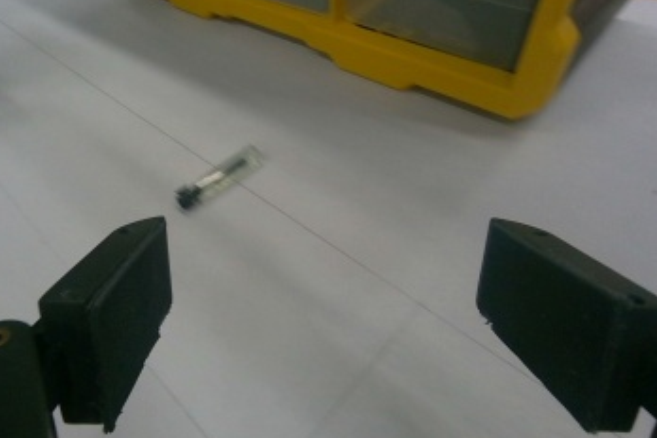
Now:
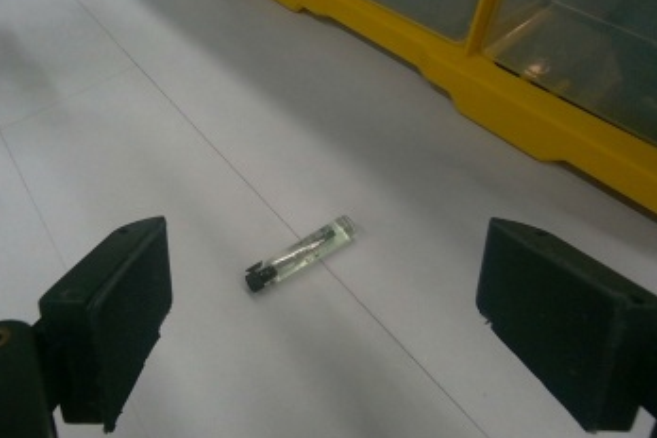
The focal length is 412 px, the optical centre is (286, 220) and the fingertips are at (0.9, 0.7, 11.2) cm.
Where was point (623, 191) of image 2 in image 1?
[457, 96]
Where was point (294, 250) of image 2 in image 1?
[212, 174]
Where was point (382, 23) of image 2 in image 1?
[271, 12]
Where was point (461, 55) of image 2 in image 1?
[331, 23]
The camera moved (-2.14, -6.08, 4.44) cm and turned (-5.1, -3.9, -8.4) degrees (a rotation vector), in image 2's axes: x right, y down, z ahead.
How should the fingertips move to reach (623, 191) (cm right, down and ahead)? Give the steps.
Same point in image 1: (457, 96)
Lens distortion: small
With the camera's turn undone = (457, 96) rotated by (5.1, 3.9, 8.4) degrees = (517, 81)
Disparity in y = 81 - 191 = -110 px
Pixels from centre = 81 - 220 = -139 px
Depth = (focal length * move down - pixels from centre * move ahead) / disparity = (412 * (-6.08) - (-139) * 4.44) / (-110) = (-2504.96 - (-617.16)) / (-110) = -1887.8 / (-110) = 17.2 cm
Right of the camera ~ 14.3 cm
Down from the camera ~ -1.2 cm
Offset = (right, down, depth) - fingertips = (14.3, -1.2, 17.2) - (0.9, 0.7, 11.2) = (13.4, -1.9, 6.0) cm
Between the fingers? no
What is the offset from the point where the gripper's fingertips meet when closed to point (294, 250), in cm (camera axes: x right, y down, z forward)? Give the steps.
Same point in image 1: (212, 174)
Lens distortion: small
With the camera's turn undone = (212, 174) rotated by (5.1, 3.9, 8.4) degrees = (250, 129)
Disparity in y = 129 - 250 = -121 px
Pixels from centre = 129 - 220 = -91 px
Depth = (focal length * move down - pixels from centre * move ahead) / disparity = (412 * (-6.08) - (-91) * 4.44) / (-121) = (-2504.96 - (-404.04)) / (-121) = -2100.92 / (-121) = 17.4 cm
Right of the camera = (x - centre x) * depth / focal length = (294 - 286) * 17.4 / 412 = 0.3 cm
Down from the camera = (y - centre y) * depth / focal length = (250 - 220) * 17.4 / 412 = 1.3 cm
Offset = (right, down, depth) - fingertips = (0.3, 1.3, 17.4) - (0.9, 0.7, 11.2) = (-0.6, 0.6, 6.2) cm
Between the fingers? no
